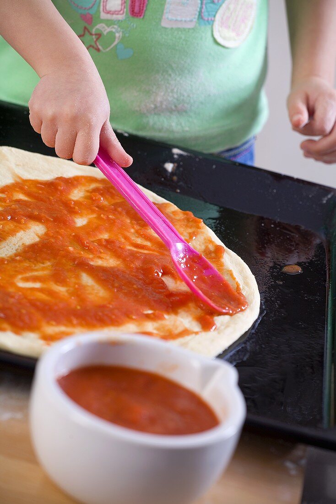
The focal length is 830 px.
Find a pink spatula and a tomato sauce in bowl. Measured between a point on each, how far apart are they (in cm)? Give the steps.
Pink spatula: at (176, 244), depth: about 63.7 cm
Tomato sauce in bowl: at (137, 400), depth: about 43.5 cm
Gap across the image: about 8.6 cm
Depth gap = 63.7 - 43.5 = 20.2 cm
Total distance = sqrt(gap across the image^2 + depth gap^2) = sqrt(8.6^2 + 20.2^2) = 22.0 cm
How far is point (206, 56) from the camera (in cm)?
82.9
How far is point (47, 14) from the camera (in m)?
0.65
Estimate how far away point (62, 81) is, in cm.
61.8
